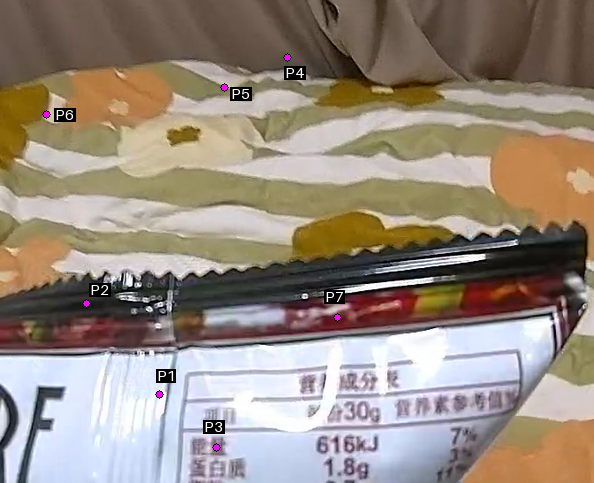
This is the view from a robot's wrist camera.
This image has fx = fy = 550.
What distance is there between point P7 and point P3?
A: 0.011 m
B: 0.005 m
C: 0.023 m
C
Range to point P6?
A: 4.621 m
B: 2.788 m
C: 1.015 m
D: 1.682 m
C
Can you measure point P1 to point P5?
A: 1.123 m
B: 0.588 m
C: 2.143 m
A
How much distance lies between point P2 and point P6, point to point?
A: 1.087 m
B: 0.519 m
A
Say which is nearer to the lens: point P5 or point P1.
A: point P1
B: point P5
A
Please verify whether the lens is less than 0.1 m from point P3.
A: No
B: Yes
B
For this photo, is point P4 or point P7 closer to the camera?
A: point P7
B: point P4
A
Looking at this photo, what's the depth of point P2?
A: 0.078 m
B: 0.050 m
A
